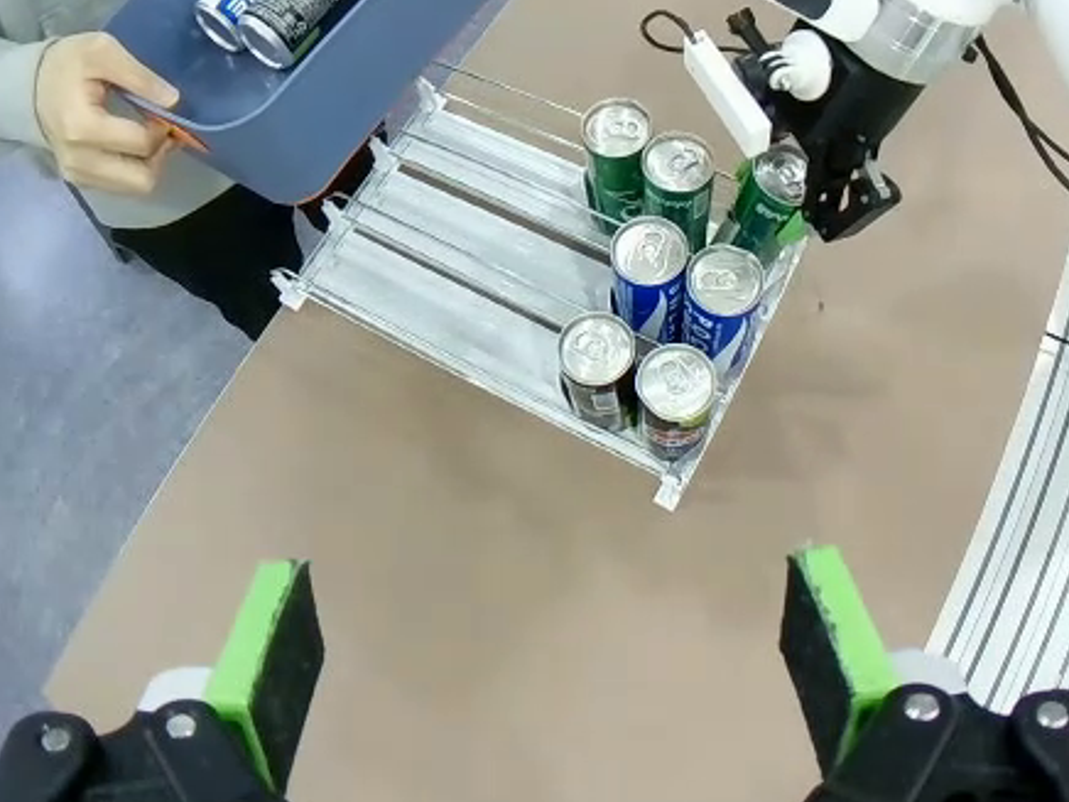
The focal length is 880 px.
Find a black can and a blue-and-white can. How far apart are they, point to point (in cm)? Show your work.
Black can: pixel (295, 8), depth ≈ 56.5 cm
Blue-and-white can: pixel (726, 278), depth ≈ 56.3 cm
Difference across the image ≈ 34.3 cm
Depth difference = 56.5 - 56.3 = 0.2 cm
Distance = √(difference across the image² + depth difference²) = √(34.3² + 0.2²) = 34.3 cm
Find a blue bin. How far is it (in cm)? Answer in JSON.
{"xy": [280, 131], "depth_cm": 50.8}
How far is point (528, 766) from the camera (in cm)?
57.4
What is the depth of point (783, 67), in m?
0.459
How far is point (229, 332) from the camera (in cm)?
175.4
